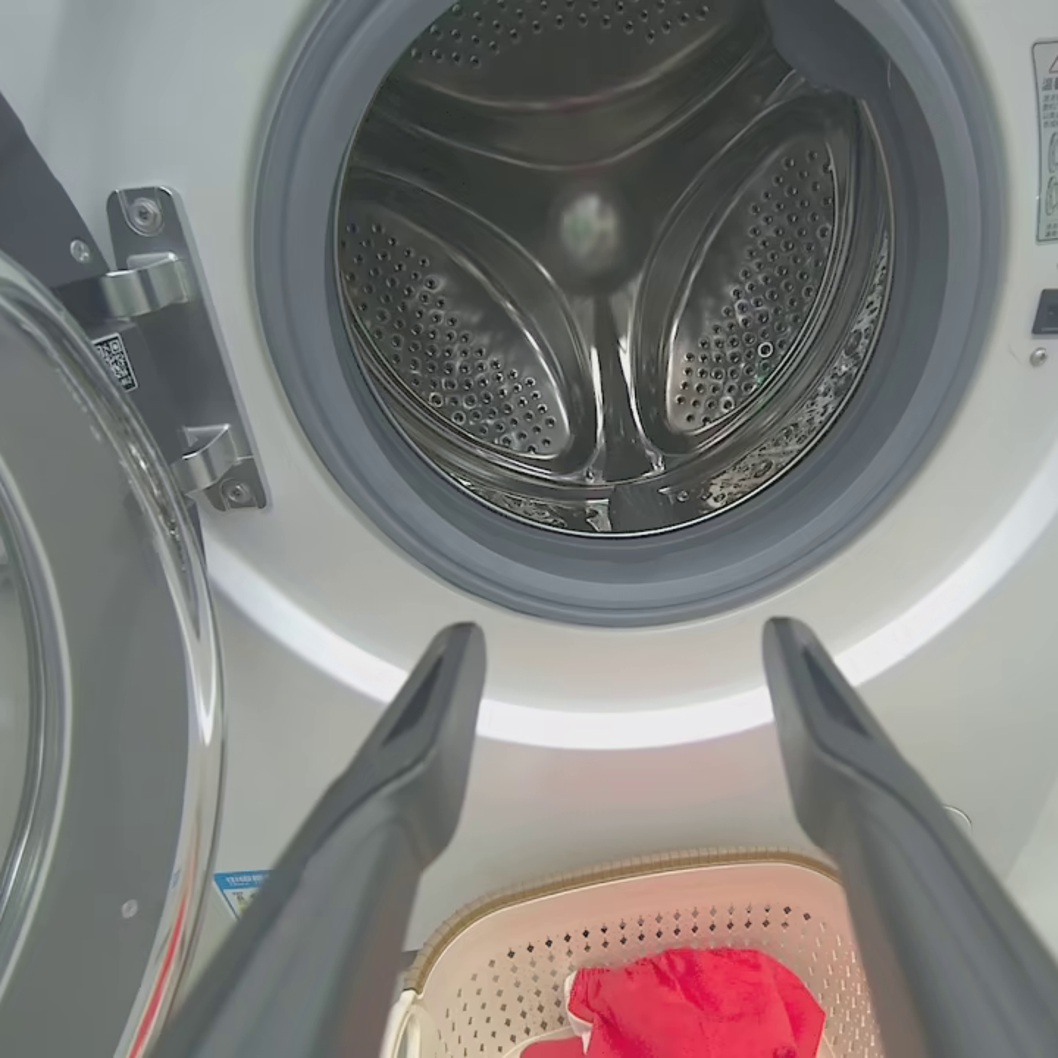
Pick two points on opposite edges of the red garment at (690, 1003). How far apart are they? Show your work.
Real size ≈ 14.1 cm
Opposite edges: (569, 1003), (816, 1003)
Size in pixels = 816 - 569 = 247 px
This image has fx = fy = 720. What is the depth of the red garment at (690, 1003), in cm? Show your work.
Distance = focal length * real size / size in pixels = 720 * 14.1 / 247 = 41.1 cm
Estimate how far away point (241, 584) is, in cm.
34.8
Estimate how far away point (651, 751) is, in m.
0.418
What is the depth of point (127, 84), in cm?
24.8
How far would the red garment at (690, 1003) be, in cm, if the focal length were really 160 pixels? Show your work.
Distance = focal length * real size / size in pixels = 160 * 14.1 / 247 = 9.1 cm
